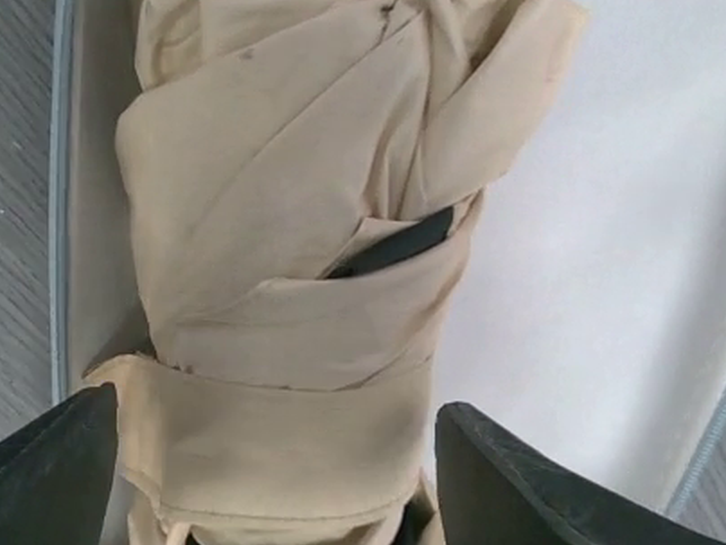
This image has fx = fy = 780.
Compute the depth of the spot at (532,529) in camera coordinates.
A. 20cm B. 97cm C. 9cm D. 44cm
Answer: C. 9cm
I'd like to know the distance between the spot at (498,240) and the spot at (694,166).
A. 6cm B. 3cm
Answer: A. 6cm
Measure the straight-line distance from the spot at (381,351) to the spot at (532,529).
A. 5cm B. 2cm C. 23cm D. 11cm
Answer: A. 5cm
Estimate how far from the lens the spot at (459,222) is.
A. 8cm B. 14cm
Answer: B. 14cm
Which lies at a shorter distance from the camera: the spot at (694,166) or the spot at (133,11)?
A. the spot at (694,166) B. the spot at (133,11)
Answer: B. the spot at (133,11)
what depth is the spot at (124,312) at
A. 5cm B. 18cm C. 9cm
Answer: B. 18cm
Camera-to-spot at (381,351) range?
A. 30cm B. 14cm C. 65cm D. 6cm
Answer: B. 14cm
